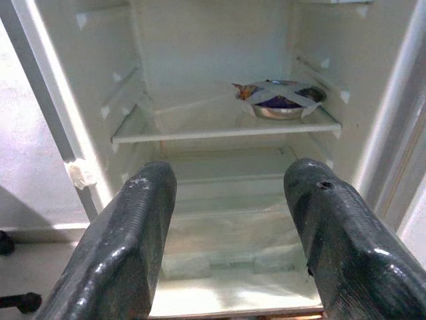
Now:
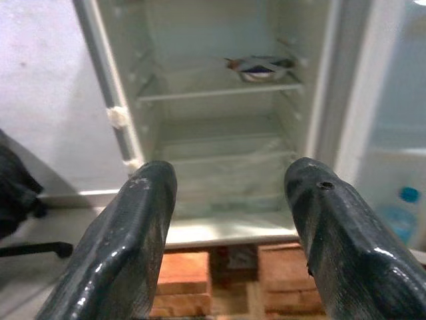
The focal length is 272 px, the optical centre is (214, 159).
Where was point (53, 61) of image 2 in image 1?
[17, 75]
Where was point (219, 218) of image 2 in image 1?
[220, 278]
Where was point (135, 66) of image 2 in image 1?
[111, 94]
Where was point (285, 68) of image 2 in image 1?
[316, 101]
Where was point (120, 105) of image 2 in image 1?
[84, 156]
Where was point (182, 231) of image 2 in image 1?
[173, 294]
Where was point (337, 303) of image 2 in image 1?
on the gripper
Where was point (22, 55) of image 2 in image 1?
out of view
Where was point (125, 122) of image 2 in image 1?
[92, 179]
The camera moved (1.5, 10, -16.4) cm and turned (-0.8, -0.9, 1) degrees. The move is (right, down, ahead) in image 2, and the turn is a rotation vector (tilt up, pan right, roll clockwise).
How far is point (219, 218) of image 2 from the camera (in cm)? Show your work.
In image 1: (220, 278)
Lens distortion: small
With the camera's turn undone = (220, 278) rotated by (0.8, 0.9, -1) degrees = (226, 273)
Parallax in y = 273 − 218 = 55 px
Pixels from centre = 273 − 159 = 114 px
Depth = (focal length × move down − pixels from centre × move ahead) ÷ parallax = (272 × 10 − 114 × (-16.4)) ÷ 55 = (2720 − (-1869.6)) ÷ 55 = 4589.6 ÷ 55 = 83.4 cm
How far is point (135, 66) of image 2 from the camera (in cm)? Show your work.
In image 1: (111, 94)
Lens distortion: small
With the camera's turn undone = (111, 94) rotated by (0.8, 0.9, -1) degrees = (114, 92)
Parallax in y = 92 − 66 = 26 px
Pixels from centre = 92 − 159 = -67 px
Depth = (focal length × move down − pixels from centre × move ahead) ÷ parallax = (272 × 10 − (-67) × (-16.4)) ÷ 26 = (2720 − 1098.8) ÷ 26 = 1621.2 ÷ 26 = 62.4 cm
